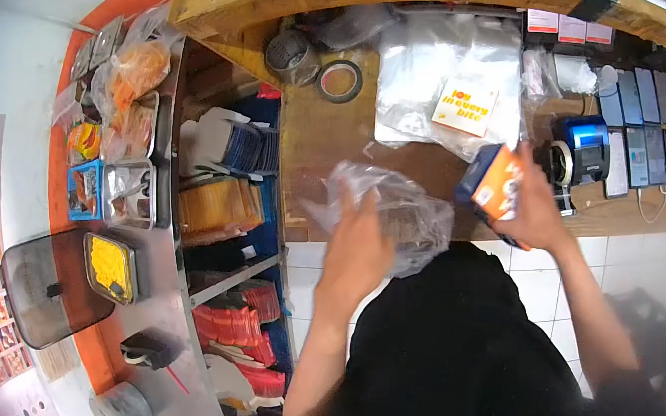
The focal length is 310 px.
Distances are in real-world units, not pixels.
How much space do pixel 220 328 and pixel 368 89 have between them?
1163 mm

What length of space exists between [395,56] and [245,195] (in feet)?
3.26

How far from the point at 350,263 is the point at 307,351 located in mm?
128

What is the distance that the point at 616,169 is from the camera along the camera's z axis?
501 mm

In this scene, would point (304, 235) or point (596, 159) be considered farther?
point (304, 235)

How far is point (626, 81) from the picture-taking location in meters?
0.47

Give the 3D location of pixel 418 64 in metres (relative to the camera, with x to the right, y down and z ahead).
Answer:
(0.168, -0.304, 0.576)

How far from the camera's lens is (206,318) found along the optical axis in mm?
1275

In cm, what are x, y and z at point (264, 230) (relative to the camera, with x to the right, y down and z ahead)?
(-35.3, 10.9, 153.3)

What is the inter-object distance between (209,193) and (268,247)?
1.497ft

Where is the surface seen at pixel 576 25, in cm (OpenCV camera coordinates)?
(50.4, -42.0, 42.2)

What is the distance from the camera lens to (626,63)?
45.8cm

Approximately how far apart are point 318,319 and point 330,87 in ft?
1.71

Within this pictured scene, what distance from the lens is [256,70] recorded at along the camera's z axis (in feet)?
1.87

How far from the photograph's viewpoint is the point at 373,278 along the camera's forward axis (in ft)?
1.10

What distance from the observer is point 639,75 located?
446 mm

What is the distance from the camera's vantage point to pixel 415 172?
2.154 ft

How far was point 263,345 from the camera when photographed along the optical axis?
4.946ft

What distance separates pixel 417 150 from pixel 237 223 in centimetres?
89.8
